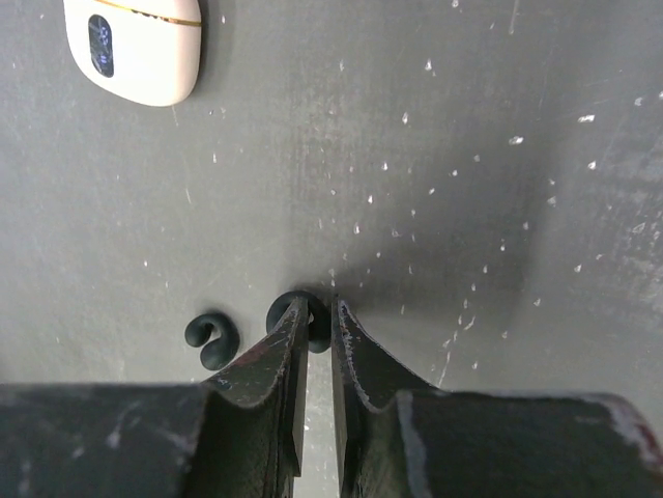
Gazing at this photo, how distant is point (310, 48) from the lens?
4.88 inches

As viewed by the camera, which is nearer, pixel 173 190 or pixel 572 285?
pixel 572 285

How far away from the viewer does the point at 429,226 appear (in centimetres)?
12.5

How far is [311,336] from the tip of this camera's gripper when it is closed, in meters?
0.014

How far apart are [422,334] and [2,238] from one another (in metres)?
0.290

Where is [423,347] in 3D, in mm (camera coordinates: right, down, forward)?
(32, 33, 141)

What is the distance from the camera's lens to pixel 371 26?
0.372ft

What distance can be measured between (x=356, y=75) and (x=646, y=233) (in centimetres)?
8.8

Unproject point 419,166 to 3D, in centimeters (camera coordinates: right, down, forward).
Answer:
(2.6, -2.5, 12.0)

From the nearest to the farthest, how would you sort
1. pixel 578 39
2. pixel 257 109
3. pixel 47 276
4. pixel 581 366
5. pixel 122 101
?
pixel 578 39 < pixel 581 366 < pixel 257 109 < pixel 122 101 < pixel 47 276

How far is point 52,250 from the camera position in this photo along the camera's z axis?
245 millimetres

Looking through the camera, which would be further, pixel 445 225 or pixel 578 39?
pixel 445 225

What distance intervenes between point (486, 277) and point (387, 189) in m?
0.040

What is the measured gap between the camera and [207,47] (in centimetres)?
14.2

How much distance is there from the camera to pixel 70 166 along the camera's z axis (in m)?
0.206

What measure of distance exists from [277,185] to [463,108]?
6.9 cm

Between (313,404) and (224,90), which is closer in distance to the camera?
(224,90)

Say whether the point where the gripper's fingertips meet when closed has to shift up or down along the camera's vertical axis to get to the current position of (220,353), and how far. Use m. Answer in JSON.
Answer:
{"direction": "down", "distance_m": 0.025}

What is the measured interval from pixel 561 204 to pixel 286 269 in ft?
0.317

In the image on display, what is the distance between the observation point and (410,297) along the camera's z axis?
137 millimetres

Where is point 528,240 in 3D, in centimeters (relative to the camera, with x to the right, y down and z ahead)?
(5.5, -0.3, 11.3)

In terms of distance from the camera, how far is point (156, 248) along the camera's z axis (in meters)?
0.194

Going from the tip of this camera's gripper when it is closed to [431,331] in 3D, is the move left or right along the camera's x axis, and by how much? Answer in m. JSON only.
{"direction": "right", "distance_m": 0.038}

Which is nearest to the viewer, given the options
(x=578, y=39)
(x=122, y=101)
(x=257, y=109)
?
(x=578, y=39)

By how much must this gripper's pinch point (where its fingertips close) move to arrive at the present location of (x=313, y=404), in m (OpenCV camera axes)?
(-0.004, 0.047, 0.029)

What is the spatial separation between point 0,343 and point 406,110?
40.0 cm

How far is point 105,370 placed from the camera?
26.6 centimetres
